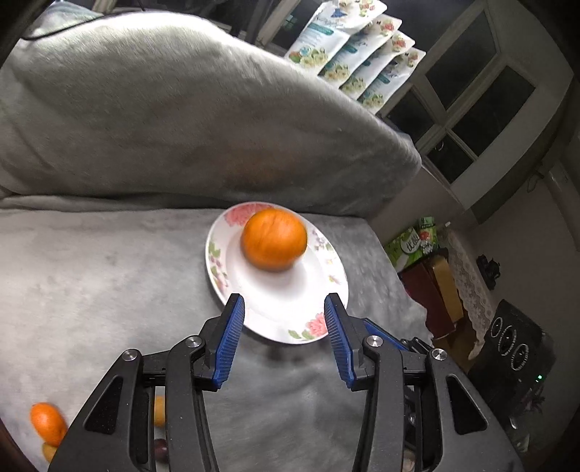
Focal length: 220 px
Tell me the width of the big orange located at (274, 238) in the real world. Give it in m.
about 0.072 meters
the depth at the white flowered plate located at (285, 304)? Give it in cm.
about 24.8 centimeters
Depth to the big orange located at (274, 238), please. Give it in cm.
about 23.2 centimeters
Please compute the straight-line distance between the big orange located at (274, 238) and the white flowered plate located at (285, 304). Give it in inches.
about 3.0 inches
